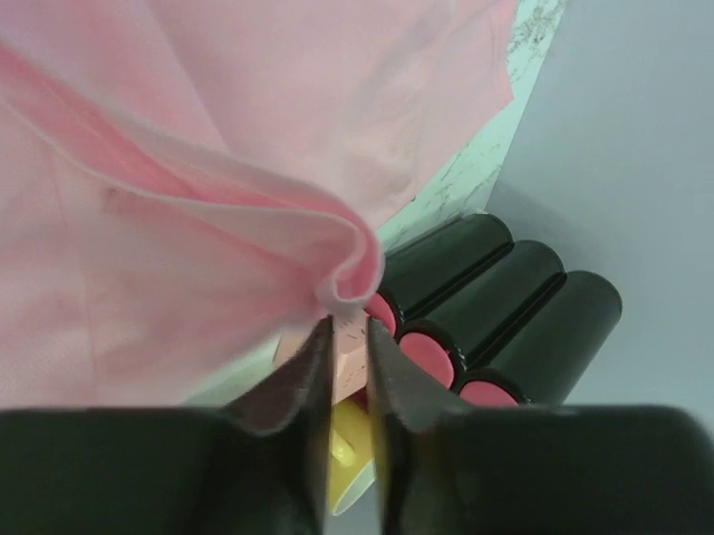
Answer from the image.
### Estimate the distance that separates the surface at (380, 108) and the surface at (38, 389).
23.4 centimetres

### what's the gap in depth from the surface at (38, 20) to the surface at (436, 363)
19.4 centimetres

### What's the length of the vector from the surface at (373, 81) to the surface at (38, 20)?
16.9 centimetres

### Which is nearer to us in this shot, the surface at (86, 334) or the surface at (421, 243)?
The surface at (86, 334)

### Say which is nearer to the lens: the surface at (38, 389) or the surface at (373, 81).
The surface at (38, 389)

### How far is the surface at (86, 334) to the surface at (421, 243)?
29.5 centimetres

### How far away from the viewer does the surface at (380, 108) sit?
27.7 centimetres

